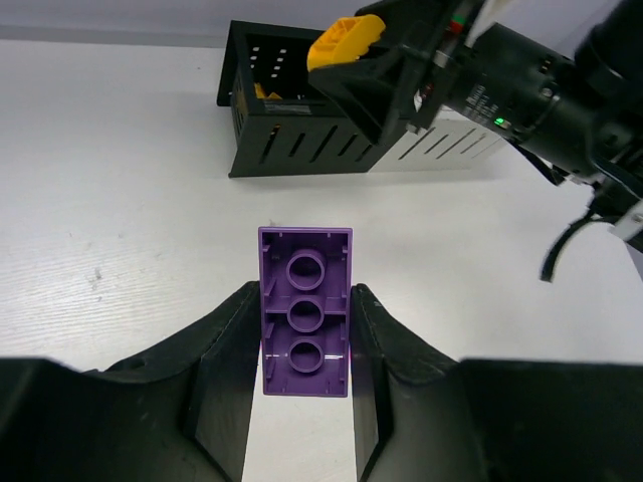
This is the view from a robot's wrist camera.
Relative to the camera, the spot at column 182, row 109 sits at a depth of 47.2 centimetres.
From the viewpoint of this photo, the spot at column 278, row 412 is 40.5 centimetres away.
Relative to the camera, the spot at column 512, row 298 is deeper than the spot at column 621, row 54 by 36.0 centimetres.
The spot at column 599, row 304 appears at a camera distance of 61.6 centimetres.
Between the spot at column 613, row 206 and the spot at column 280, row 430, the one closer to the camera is the spot at column 613, row 206.
